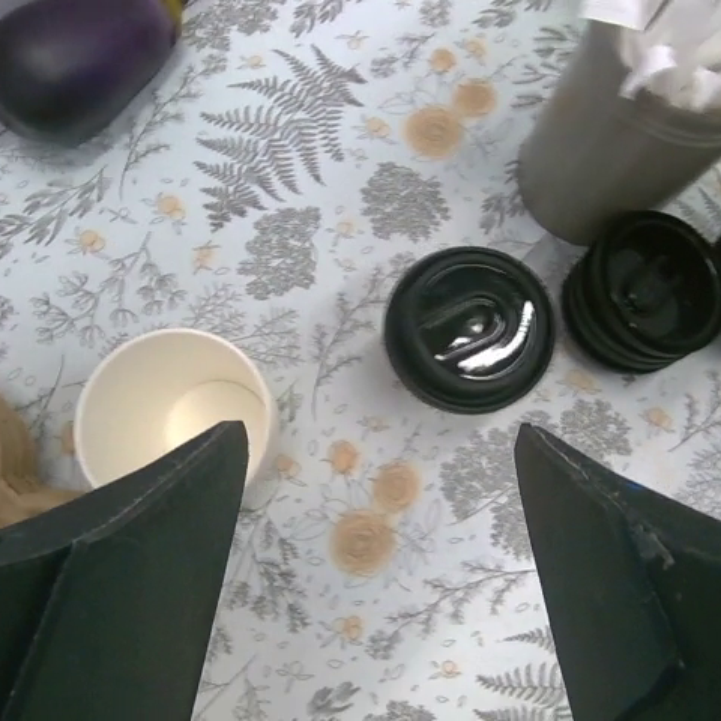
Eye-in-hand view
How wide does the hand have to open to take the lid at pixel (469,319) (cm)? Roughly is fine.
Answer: 8 cm
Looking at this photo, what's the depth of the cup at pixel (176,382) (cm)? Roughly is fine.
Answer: 34 cm
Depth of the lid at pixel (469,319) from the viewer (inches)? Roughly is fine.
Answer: 12 in
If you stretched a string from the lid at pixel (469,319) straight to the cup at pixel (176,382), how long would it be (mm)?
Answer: 169 mm
